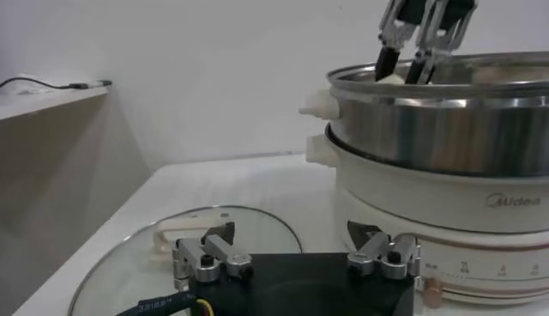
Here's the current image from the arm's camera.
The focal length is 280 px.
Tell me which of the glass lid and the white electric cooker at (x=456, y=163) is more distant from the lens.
the glass lid

